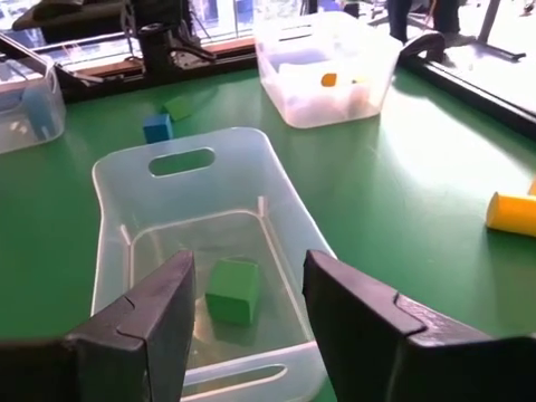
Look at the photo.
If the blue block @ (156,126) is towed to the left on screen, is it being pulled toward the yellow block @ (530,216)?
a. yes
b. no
b
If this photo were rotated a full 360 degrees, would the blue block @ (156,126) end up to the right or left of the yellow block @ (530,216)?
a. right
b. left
b
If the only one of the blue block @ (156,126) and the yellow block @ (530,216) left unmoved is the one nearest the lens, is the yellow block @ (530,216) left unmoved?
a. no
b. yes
b
